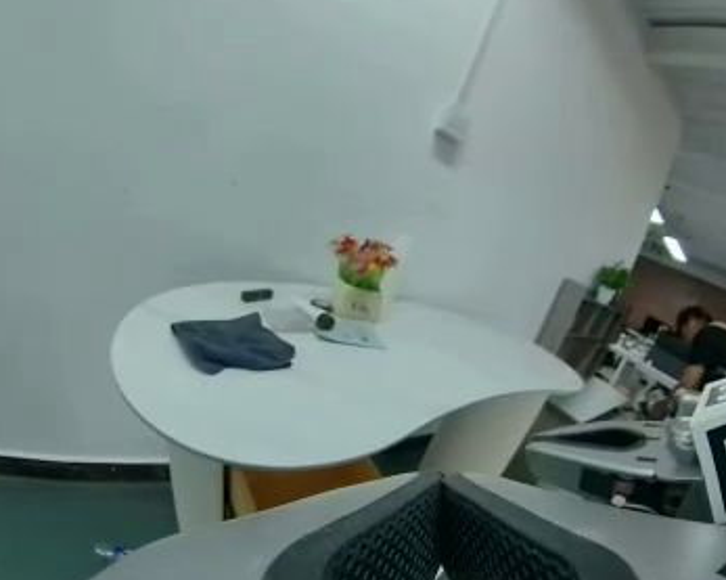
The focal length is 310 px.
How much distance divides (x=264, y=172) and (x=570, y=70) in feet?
3.893

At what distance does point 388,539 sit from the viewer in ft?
0.231

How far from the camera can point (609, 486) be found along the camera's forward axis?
13.9 cm

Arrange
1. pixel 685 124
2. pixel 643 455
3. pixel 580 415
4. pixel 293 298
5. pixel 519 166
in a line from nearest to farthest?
pixel 643 455
pixel 293 298
pixel 519 166
pixel 580 415
pixel 685 124

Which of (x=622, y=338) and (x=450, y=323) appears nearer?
(x=450, y=323)

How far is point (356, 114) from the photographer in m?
0.780

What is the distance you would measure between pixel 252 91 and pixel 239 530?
32.52 inches

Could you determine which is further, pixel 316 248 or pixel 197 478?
pixel 316 248

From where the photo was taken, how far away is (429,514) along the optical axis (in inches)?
3.38

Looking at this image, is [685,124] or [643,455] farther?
[685,124]

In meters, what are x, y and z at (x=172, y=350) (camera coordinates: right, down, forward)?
(-0.275, 0.081, 0.433)

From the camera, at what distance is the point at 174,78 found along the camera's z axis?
0.604 meters

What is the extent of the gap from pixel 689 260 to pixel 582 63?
14.816 ft

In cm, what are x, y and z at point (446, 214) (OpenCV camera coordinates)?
(26.4, -24.8, 99.3)

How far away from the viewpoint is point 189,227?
0.733 metres

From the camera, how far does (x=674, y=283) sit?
3.391 metres

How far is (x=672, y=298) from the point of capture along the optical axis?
3.410 m

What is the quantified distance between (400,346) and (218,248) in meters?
0.502

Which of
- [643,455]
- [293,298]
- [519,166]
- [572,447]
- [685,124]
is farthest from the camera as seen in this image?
[685,124]

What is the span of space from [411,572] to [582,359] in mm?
2073

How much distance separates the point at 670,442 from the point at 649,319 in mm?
5524

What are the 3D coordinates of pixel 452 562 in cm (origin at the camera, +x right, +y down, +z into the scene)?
(2.6, 9.0, 8.0)

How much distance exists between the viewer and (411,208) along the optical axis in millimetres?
939
